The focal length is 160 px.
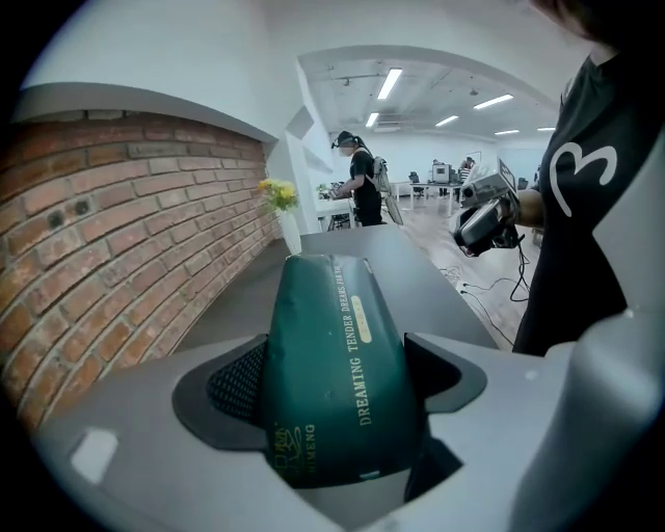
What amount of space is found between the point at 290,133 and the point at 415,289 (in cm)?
124.7

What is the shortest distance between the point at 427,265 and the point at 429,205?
5.169 metres

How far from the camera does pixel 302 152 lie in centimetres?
115.3

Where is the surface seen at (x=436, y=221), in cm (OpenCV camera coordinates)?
(233.3, -97.1, 313.5)

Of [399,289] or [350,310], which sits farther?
[399,289]

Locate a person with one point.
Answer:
[364, 188]

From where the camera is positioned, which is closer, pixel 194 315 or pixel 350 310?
pixel 350 310

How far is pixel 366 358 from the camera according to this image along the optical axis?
0.068 m

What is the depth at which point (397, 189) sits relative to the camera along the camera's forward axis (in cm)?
473.3

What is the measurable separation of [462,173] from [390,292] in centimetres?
486.3

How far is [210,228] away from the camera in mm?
499

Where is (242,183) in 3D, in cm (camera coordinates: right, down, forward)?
(-47.5, -42.0, 69.1)

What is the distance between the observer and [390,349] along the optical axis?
0.237 feet

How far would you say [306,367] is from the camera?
0.216 feet

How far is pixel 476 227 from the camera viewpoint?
0.177 metres

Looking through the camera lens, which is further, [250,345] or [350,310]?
[350,310]

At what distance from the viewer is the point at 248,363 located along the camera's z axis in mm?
64

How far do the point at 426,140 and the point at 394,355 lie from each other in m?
6.628
